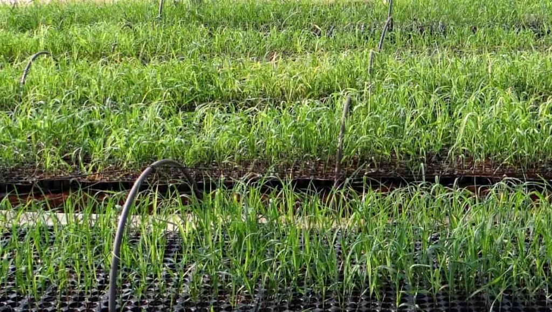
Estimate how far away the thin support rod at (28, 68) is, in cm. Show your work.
Endpoints: (19, 86), (58, 60)
Actual size ≈ 27.7 cm
Apparent size = sqrt((58 - 19)^2 + (86 - 60)^2) = 47 px
Focal length ≈ 740 px
Depth = focal length * actual size / apparent size = 740 * 27.7 / 47 = 436.1 cm
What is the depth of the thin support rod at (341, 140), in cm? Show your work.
Endpoints: (348, 95), (334, 185)
Actual size ≈ 38.9 cm
Apparent size = sqrt((348 - 334)^2 + (185 - 95)^2) = 91 px
Depth = focal length * actual size / apparent size = 740 * 38.9 / 91 = 316.3 cm
